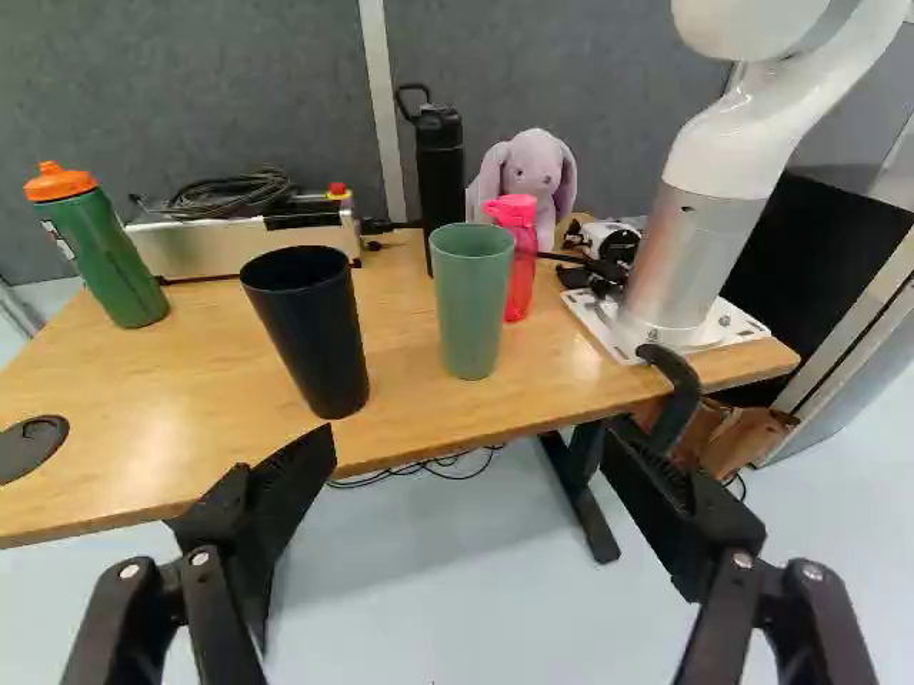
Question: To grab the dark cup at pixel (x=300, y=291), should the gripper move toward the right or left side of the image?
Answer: left

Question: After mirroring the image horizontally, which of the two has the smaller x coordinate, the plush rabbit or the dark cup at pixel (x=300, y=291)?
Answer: the plush rabbit

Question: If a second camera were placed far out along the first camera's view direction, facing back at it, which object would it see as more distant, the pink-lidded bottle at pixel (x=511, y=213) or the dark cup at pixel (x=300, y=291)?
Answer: the dark cup

